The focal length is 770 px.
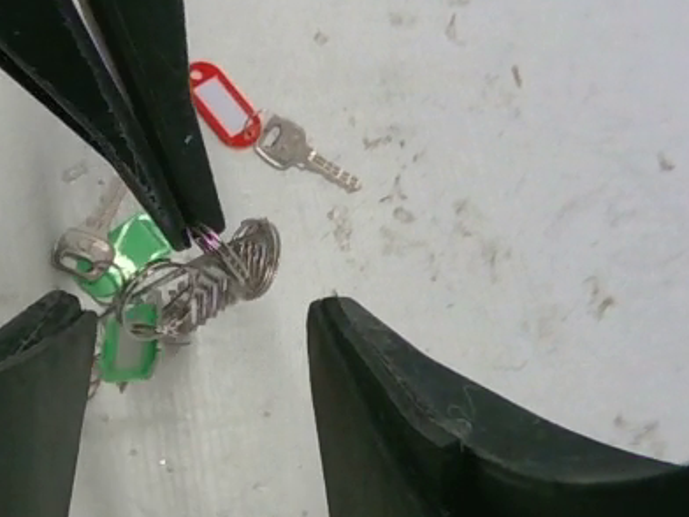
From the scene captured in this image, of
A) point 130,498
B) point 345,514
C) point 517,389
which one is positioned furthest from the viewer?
point 517,389

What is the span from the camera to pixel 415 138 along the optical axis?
388mm

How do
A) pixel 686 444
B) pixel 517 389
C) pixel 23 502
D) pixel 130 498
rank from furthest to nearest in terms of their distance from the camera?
pixel 686 444, pixel 517 389, pixel 130 498, pixel 23 502

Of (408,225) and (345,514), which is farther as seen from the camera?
(408,225)

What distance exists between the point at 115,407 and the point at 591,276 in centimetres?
23.9

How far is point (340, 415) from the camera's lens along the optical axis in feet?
0.394

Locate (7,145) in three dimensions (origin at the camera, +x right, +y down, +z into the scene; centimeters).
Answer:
(-14.6, -4.9, 31.2)

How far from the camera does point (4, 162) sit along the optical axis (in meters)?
0.309

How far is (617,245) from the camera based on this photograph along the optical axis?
0.412 metres

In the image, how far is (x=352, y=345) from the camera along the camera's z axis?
0.114m

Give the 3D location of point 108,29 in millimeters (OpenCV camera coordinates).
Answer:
(-46, -45, 143)

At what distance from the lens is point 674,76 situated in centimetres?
46.4

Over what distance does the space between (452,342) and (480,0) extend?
0.639 ft

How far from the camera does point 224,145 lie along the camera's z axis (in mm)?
349

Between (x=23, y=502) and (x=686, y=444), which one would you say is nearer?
(x=23, y=502)

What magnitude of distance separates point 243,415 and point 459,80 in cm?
21.0

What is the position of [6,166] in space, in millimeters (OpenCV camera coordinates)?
(-146, -39, 309)

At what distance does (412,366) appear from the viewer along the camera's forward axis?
0.106 metres

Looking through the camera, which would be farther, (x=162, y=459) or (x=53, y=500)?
(x=162, y=459)

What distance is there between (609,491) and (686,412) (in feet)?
1.249

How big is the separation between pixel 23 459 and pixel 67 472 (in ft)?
0.107

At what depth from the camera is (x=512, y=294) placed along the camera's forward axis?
0.380m

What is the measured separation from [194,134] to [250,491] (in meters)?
0.188
